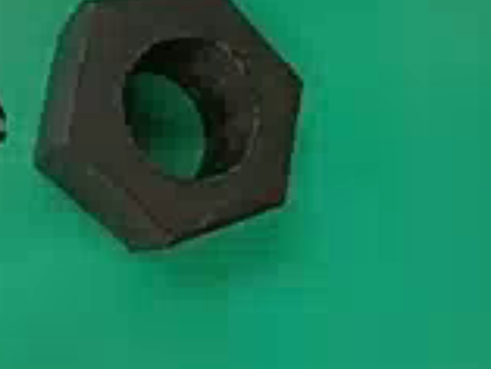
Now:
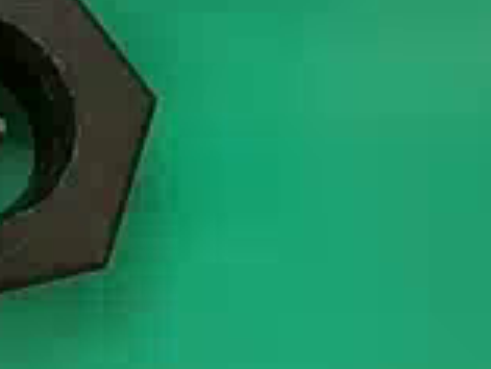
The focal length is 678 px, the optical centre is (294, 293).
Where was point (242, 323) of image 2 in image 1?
[361, 250]
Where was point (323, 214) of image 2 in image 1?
[412, 159]
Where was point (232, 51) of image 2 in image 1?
[332, 39]
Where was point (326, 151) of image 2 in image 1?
[409, 109]
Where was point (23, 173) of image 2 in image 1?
[201, 150]
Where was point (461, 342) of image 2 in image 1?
out of view
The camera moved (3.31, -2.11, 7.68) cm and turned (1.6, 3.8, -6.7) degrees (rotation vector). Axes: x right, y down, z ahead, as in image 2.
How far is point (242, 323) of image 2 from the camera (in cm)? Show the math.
In image 1: (361, 250)
Lens distortion: small
Without the rotation = (361, 250) rotated by (-1.6, -3.8, 6.7) degrees = (319, 275)
Shift in x = 319 - 242 = 77 px
Pixels from centre = 319 - 294 = 25 px
Depth = (focal length * move right - pixels from centre * move ahead) / shift = (678 * 3.31 - 25 * 7.68) / 77 = (2244.18 - 192) / 77 = 2052.18 / 77 = 26.7 cm
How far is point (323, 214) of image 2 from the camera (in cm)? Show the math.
In image 1: (412, 159)
Lens distortion: small
Without the rotation = (412, 159) rotated by (-1.6, -3.8, 6.7) degrees = (379, 192)
Shift in x = 379 - 323 = 56 px
Pixels from centre = 379 - 294 = 85 px
Depth = (focal length * move right - pixels from centre * move ahead) / shift = (678 * 3.31 - 85 * 7.68) / 56 = (2244.18 - 652.8) / 56 = 1591.38 / 56 = 28.4 cm
